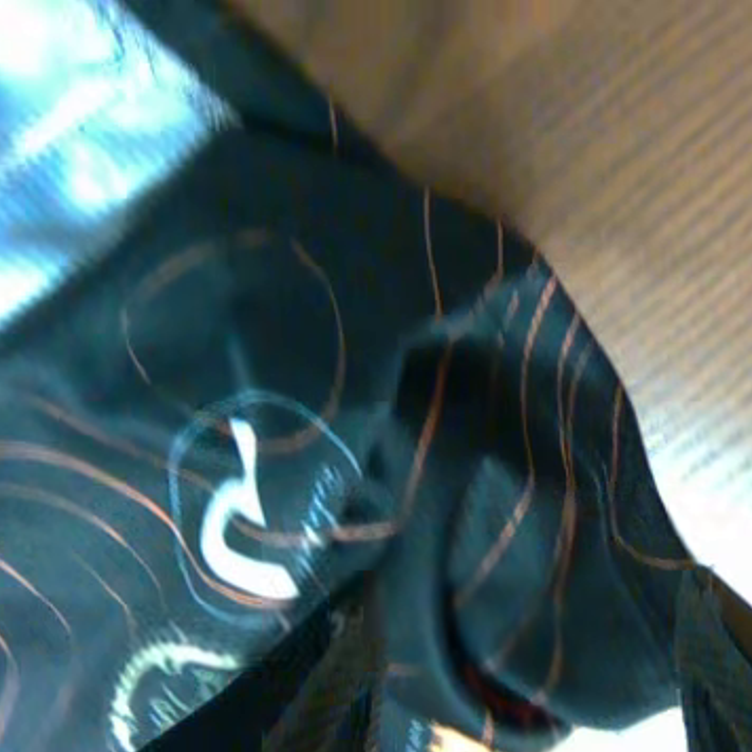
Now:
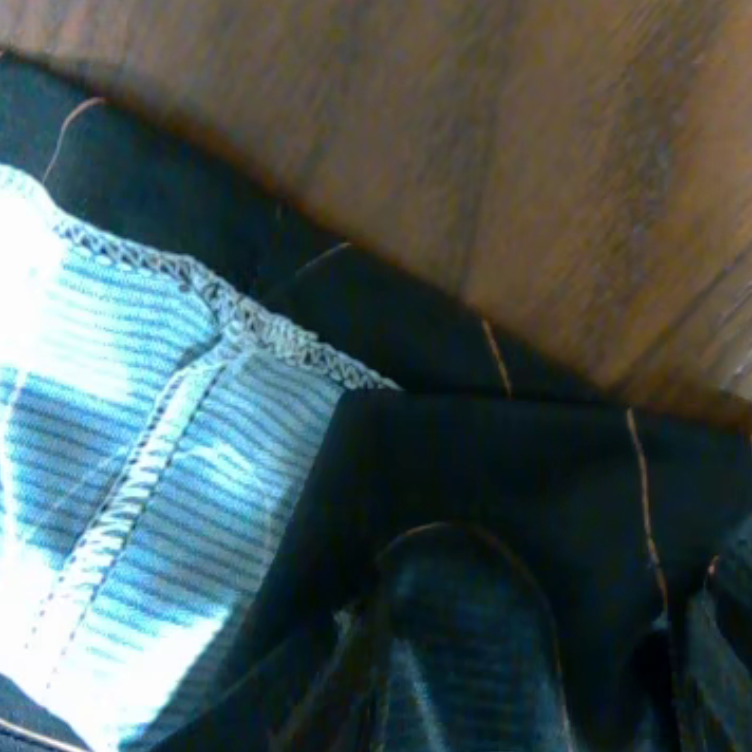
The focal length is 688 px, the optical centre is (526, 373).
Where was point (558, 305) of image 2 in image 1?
[366, 98]
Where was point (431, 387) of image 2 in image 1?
[267, 131]
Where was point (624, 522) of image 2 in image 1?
[380, 246]
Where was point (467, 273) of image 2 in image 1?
[309, 61]
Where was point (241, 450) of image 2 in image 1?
[104, 143]
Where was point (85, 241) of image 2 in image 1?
out of view
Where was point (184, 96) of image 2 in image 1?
out of view
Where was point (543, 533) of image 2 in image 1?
[325, 245]
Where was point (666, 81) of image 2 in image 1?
out of view
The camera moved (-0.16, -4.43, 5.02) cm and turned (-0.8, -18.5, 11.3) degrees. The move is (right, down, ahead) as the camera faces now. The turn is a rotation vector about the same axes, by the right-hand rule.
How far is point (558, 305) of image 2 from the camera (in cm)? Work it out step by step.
Match in image 1: (366, 98)
Lens distortion: small
Without the rotation = (366, 98) rotated by (0.8, 18.5, -11.3) degrees = (539, 110)
Disparity in y = 110 - 305 = -195 px
Pixels from centre = 110 - 373 = -263 px
Depth = (focal length * move down - pixels from centre * move ahead) / disparity = (688 * (-4.43) - (-263) * 5.02) / (-195) = (-3047.84 - (-1320.26)) / (-195) = -1727.58 / (-195) = 8.9 cm
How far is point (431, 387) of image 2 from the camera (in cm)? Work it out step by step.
Match in image 1: (267, 131)
Lens distortion: small
Without the rotation = (267, 131) rotated by (0.8, 18.5, -11.3) degrees = (459, 169)
Disparity in y = 169 - 387 = -218 px
Pixels from centre = 169 - 373 = -204 px
Depth = (focal length * move down - pixels from centre * move ahead) / disparity = (688 * (-4.43) - (-204) * 5.02) / (-218) = (-3047.84 - (-1024.08)) / (-218) = -2023.76 / (-218) = 9.3 cm
